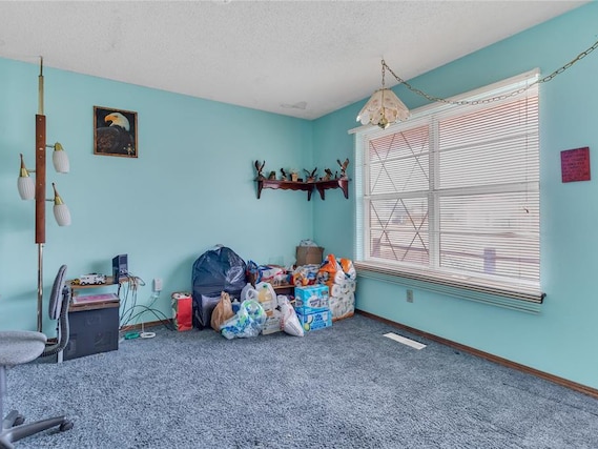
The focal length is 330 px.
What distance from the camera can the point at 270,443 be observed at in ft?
5.41

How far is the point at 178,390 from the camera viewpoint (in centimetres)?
214

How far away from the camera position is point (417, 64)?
116 inches

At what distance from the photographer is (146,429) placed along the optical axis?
5.72 feet

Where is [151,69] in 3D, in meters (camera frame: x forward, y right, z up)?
(2.98, -1.35, 1.42)

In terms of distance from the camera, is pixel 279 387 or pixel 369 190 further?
pixel 369 190

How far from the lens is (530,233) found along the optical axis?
2460 millimetres

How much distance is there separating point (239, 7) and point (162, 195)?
2035 mm

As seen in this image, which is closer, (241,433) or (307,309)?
(241,433)

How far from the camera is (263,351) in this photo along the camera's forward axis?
2.78 m

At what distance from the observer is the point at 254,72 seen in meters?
3.05

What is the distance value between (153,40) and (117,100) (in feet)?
3.35

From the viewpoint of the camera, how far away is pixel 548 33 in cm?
233

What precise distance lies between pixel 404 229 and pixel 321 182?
1293 millimetres

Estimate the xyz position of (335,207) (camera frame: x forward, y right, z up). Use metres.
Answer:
(4.23, 0.47, 0.22)

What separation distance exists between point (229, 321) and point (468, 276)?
7.19 feet

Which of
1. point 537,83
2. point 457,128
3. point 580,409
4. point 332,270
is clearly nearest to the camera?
point 580,409

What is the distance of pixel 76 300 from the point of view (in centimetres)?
273

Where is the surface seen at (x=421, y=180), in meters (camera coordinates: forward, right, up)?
(3.26, 1.22, 0.44)

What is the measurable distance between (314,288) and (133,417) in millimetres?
1970

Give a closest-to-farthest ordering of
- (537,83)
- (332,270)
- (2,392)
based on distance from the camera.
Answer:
(2,392), (537,83), (332,270)

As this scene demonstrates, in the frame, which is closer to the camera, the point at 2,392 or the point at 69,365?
the point at 2,392

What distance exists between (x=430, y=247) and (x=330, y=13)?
7.18 feet
